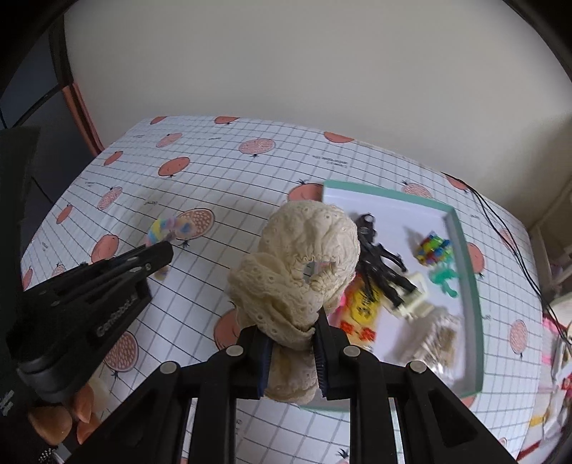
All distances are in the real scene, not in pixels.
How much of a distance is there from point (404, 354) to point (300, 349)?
6.87 inches

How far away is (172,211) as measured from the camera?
1.046ft

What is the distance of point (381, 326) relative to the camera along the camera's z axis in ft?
0.75

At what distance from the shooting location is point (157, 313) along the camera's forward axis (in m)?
0.23

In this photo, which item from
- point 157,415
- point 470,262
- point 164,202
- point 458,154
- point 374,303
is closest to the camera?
point 157,415

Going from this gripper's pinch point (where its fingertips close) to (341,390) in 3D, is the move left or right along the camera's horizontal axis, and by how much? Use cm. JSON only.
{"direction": "right", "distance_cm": 1.7}

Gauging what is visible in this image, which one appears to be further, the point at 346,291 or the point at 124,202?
the point at 124,202

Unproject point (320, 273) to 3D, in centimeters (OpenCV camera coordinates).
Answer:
(1.6, 1.1, 11.1)

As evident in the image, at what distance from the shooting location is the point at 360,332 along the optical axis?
0.656ft

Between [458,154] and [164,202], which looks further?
[458,154]

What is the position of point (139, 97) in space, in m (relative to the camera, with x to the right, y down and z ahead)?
(-0.596, -0.614, 0.559)

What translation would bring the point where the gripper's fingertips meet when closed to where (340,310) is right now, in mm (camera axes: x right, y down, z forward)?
(51, 24, 87)

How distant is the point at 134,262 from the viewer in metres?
0.12

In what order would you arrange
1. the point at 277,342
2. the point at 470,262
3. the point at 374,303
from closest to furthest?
1. the point at 277,342
2. the point at 374,303
3. the point at 470,262

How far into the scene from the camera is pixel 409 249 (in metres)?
0.28

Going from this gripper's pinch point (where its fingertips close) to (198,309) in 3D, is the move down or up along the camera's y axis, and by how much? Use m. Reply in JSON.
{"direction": "down", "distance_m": 0.032}

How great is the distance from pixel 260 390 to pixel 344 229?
87 mm

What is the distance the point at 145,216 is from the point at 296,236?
1.068 ft

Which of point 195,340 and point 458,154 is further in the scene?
point 458,154

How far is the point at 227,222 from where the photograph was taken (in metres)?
0.30

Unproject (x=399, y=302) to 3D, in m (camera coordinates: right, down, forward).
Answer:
(0.110, 0.051, 0.197)

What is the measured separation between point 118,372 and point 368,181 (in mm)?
484

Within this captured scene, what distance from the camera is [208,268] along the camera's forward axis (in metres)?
0.27

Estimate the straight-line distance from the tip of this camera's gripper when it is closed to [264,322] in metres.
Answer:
0.04

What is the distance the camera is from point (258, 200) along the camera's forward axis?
327mm

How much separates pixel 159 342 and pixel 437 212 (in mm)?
453

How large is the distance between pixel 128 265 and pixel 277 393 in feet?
0.38
